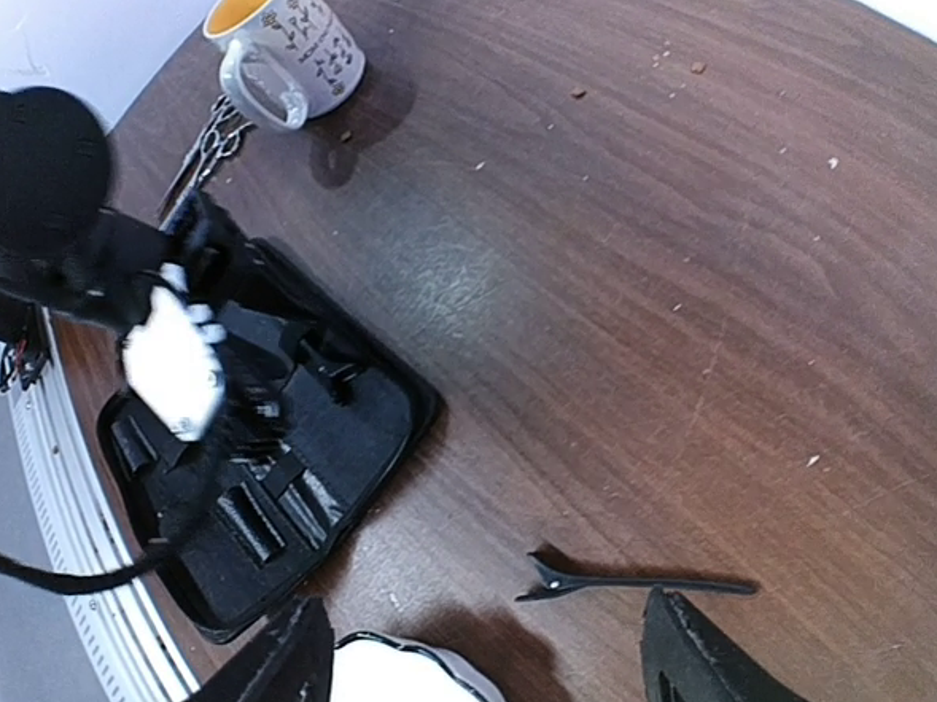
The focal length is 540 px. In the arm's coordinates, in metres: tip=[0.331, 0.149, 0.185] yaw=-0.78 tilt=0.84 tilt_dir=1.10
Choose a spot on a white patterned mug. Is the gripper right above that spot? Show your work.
White patterned mug: pixel (287, 35)
Spot straight below the gripper: (601, 568)
Error right in the picture: about -0.172 m
Error up in the picture: about 0.349 m
Picture right, in the arm's axes = (cos(yaw), sin(yaw)) = (cos(-0.78), sin(-0.78)) = (0.711, -0.703)
Picture up, in the arm's axes = (-sin(yaw), cos(yaw)) = (0.703, 0.711)
Move = error right * picture right + error up * picture up = -0.172 * (0.711, -0.703) + 0.349 * (0.703, 0.711) = (0.123, 0.369) m
New position = tip + move = (0.331, 0.149) + (0.123, 0.369) = (0.454, 0.518) m
Length of the move = sqrt(0.123^2 + 0.369^2) = 0.389 m
Lined up (within 0.02 m)? 0.389 >= 0.02, so no
